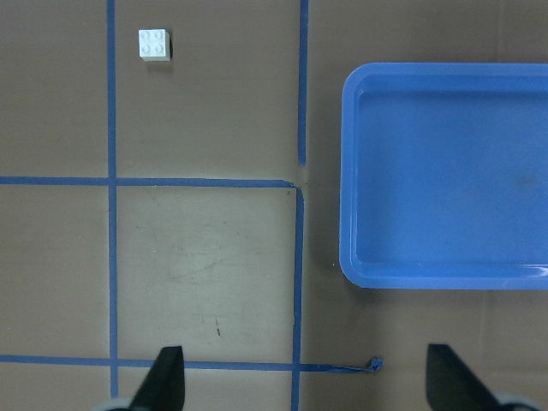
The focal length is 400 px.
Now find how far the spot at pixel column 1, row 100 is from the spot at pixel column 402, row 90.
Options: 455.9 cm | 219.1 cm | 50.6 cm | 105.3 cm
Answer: 50.6 cm
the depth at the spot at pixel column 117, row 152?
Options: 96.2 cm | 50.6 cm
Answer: 50.6 cm
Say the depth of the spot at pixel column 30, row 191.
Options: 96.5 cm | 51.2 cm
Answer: 51.2 cm
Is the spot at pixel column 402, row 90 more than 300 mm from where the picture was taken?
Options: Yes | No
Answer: Yes
